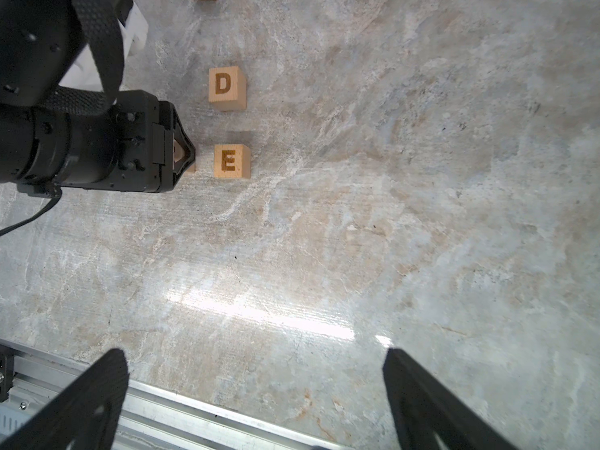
In tool coordinates, the vertical delta from the gripper's pointing axis to the wooden block at (230,154) is 16 millimeters up.
The fingertips would come level with the wooden block at (230,154) after a forward move of 190 millimeters.
In the photo, the wooden block at (230,154) is found to the left of the gripper.
